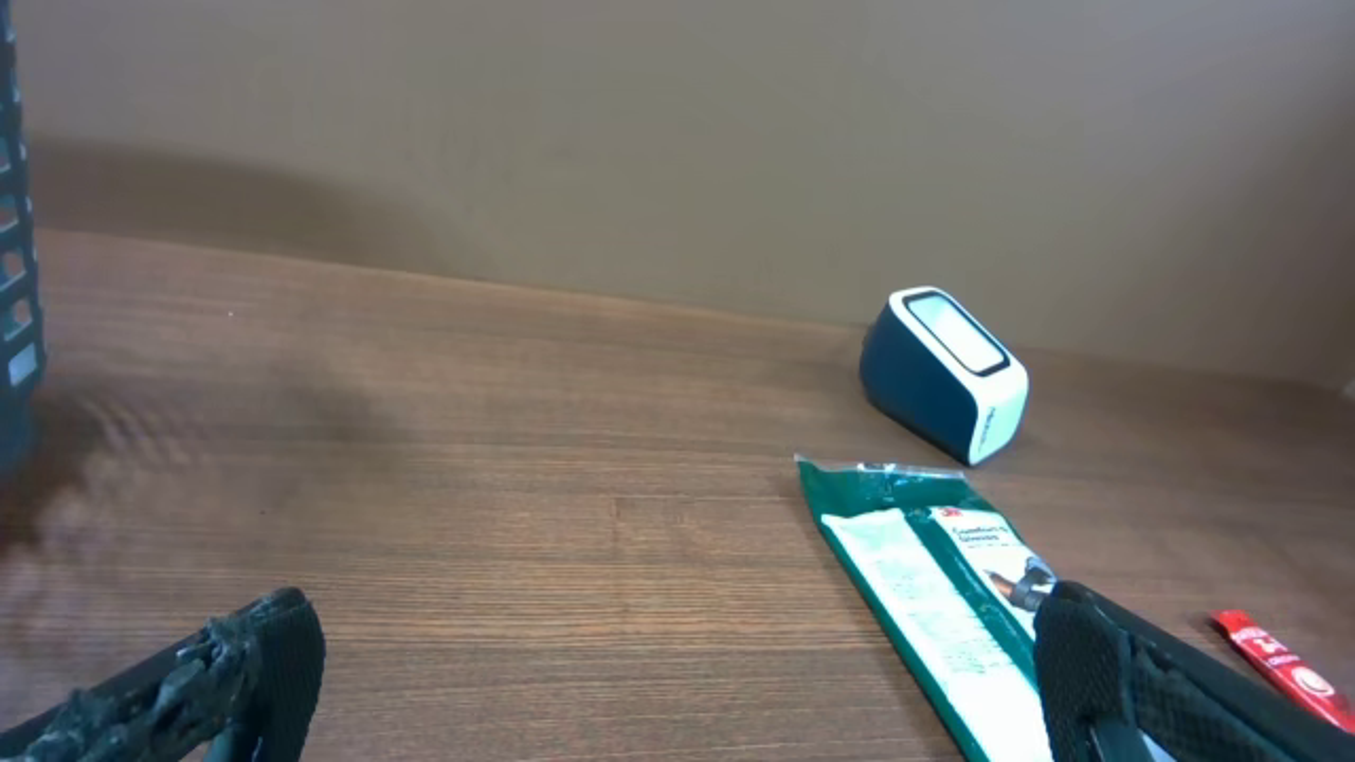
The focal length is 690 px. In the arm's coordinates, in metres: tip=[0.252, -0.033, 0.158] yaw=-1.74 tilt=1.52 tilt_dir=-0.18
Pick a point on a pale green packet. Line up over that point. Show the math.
Pale green packet: at (938, 559)
Going straight down, the gripper lands: below the image
Offset right in the image ~ 0.183 m
Offset up in the image ~ 0.218 m
Image right, in the arm's axes = (cos(yaw), sin(yaw)) = (cos(-1.74), sin(-1.74)) = (-0.168, -0.986)
Image up, in the arm's axes = (-sin(yaw), cos(yaw)) = (0.986, -0.168)
Move = offset right * image right + offset up * image up = 0.183 * (-0.168, -0.986) + 0.218 * (0.986, -0.168) = (0.184, -0.217) m
Target = tip + move = (0.252, -0.033) + (0.184, -0.217) = (0.436, -0.250) m
Distance to move = sqrt(0.184**2 + (-0.217)**2) = 0.285 m
Lined up before the move (within 0.02 m)? 0.285 >= 0.02, so no
